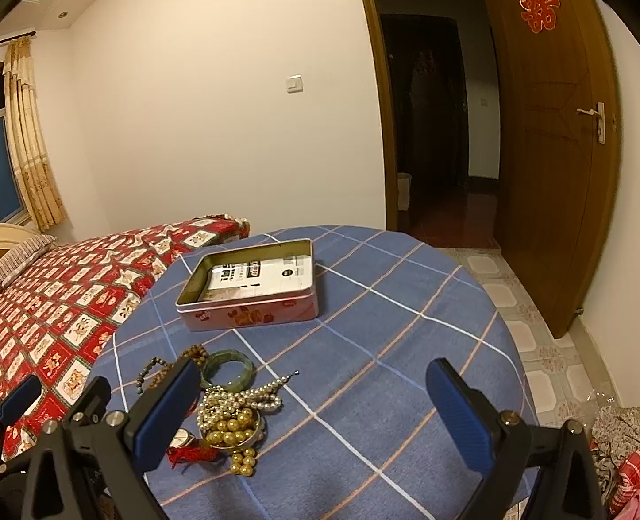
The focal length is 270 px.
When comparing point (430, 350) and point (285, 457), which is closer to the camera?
point (285, 457)

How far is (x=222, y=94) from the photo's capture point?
52.23 inches

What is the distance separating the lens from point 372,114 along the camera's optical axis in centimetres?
129.1

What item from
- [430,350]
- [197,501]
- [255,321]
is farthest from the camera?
[255,321]

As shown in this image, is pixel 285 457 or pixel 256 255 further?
pixel 256 255

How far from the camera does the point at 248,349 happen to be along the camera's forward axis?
1.033 feet

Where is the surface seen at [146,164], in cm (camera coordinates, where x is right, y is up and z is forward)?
(-125.8, 72.8, 160.6)

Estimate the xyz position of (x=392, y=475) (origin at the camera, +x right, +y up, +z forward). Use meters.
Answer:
(0.060, -0.167, 0.157)

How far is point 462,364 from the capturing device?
0.790 feet

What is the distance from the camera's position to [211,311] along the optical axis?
1.112 ft

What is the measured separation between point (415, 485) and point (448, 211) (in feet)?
8.059

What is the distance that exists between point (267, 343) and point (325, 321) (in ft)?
0.260

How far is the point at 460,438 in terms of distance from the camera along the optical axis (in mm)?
69

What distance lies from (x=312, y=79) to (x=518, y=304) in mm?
1590

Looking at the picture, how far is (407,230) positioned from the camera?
6.365ft

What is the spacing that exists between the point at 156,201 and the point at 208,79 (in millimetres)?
990

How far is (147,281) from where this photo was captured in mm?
497

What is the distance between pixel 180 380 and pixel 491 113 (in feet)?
11.502

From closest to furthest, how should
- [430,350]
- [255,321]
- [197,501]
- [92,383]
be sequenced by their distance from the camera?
[92,383]
[197,501]
[430,350]
[255,321]

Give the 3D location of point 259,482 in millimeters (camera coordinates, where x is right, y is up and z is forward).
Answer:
(-50, -185, 166)

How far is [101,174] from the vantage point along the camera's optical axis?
167.5 centimetres

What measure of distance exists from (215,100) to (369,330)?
5.343 feet
